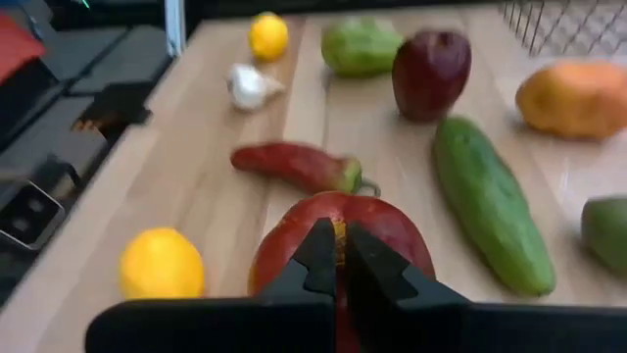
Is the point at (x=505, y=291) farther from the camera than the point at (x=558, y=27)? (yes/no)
No.
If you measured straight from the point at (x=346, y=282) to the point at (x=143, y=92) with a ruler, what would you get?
A straight line from the point at (x=346, y=282) to the point at (x=143, y=92) would be 0.415 m long.
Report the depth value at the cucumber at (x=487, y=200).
The distance from the camera to the cucumber at (x=487, y=200) is 0.215 m.
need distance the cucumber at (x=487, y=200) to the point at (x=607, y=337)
Measured in 3D, the distance from the cucumber at (x=487, y=200) to the point at (x=607, y=337) is 0.196 m.
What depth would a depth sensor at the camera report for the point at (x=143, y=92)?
The distance from the camera to the point at (x=143, y=92) is 0.408 m.
